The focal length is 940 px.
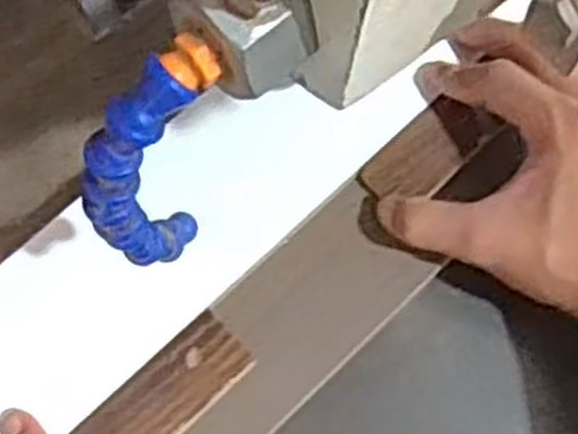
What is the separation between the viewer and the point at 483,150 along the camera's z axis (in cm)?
45.9

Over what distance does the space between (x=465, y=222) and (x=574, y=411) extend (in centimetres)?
11.5

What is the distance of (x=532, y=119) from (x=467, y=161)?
4.7cm

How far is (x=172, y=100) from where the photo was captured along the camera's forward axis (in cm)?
24.1

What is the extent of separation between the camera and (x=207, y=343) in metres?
0.415

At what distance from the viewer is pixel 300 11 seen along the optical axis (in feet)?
0.794

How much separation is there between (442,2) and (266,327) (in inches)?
7.89

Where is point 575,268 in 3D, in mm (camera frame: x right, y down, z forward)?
(123, 22, 412)

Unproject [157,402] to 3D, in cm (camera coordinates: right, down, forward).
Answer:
(-5.8, 8.1, 40.5)

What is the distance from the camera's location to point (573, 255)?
413 mm

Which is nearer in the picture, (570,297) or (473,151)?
(570,297)

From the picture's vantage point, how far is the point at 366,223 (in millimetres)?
451

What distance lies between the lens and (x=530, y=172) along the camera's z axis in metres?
0.419

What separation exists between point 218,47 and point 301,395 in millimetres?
225

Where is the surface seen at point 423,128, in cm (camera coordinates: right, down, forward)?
(6.4, -4.2, 46.3)

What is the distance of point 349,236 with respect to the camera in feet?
1.473

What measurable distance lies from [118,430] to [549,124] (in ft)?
0.747

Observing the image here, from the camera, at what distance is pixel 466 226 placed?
42.4 centimetres

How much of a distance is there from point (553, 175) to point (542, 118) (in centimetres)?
2.5
